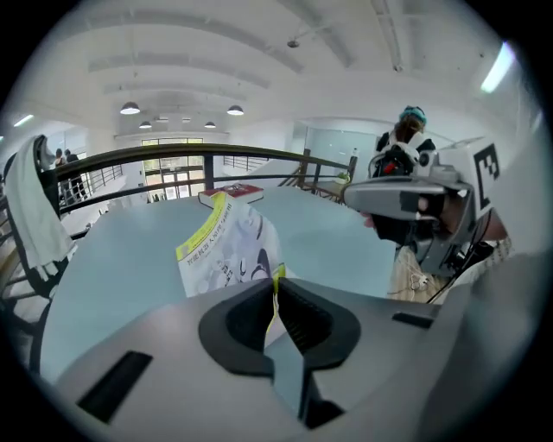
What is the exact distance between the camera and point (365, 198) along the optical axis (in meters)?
0.11

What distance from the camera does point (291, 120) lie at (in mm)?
3877

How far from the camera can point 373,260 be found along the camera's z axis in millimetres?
311

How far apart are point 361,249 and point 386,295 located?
163 mm

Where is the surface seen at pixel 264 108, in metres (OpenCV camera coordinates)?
(-0.400, -4.204, 4.127)

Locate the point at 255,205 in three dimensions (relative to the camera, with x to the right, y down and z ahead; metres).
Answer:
(-0.088, -0.051, 0.568)

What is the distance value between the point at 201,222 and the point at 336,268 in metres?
0.42

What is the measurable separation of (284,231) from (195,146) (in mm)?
715

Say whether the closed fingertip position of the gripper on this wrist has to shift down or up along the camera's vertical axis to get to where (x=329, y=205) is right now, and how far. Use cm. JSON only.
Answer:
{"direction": "up", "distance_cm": 12.4}

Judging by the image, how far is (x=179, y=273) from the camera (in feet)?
0.69

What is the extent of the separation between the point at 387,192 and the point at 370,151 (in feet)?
16.36

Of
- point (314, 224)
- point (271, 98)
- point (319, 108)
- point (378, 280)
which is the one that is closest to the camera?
point (378, 280)

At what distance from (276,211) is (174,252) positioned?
379mm

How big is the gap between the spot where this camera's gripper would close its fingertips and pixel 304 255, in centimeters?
21.6

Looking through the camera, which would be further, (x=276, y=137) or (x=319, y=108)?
(x=276, y=137)

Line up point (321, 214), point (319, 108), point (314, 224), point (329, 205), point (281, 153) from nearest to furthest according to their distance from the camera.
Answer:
point (314, 224) < point (321, 214) < point (329, 205) < point (281, 153) < point (319, 108)

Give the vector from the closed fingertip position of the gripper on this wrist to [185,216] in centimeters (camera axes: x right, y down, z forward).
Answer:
(-33.1, -5.7, 30.4)

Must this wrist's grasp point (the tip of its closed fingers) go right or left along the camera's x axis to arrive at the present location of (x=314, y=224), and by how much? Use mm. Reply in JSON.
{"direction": "right", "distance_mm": 136}

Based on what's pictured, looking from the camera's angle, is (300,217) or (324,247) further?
(300,217)

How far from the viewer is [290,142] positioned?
4220 mm

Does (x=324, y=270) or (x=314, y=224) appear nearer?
(x=324, y=270)

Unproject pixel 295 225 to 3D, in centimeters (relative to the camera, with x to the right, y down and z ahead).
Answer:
(6.8, 2.9, 44.4)

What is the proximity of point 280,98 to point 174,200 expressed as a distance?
5.27m

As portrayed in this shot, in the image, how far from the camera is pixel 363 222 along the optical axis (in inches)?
21.41

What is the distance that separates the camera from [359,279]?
9.86 inches

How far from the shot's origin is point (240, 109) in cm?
334.1

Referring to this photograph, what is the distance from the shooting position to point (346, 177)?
65.47 inches
